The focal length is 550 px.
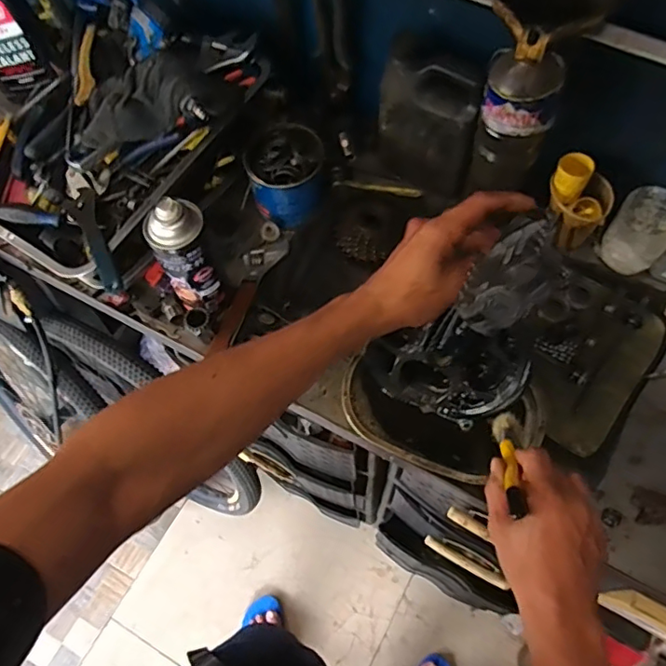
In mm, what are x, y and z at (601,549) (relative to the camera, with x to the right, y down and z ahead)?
(213, 171, 430)

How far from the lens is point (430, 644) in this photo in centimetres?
128.1

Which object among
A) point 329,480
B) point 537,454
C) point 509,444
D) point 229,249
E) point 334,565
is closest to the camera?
point 537,454

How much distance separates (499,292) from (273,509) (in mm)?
1145

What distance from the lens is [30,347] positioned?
3.359 ft

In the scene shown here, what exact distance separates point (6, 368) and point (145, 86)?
0.951 meters

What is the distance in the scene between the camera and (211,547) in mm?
1385

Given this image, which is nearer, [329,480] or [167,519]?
[329,480]

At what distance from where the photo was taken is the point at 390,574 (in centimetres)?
131.6

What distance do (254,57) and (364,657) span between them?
4.104 feet

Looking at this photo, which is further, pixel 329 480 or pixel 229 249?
pixel 329 480

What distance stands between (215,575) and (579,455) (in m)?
1.053

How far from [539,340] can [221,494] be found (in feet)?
3.057

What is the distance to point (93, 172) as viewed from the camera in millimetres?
710

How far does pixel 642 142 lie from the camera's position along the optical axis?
638mm

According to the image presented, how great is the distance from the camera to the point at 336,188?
0.766m

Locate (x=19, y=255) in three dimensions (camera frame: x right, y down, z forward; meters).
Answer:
(-0.443, -0.108, 0.786)

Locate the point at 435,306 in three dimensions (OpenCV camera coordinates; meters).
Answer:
(0.083, -0.021, 0.447)

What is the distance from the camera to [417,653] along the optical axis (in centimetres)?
126.8

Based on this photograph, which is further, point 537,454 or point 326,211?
point 326,211

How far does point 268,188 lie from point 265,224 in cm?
5.8

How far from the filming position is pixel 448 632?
129.8 cm

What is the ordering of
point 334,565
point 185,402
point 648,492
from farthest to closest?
point 334,565
point 648,492
point 185,402
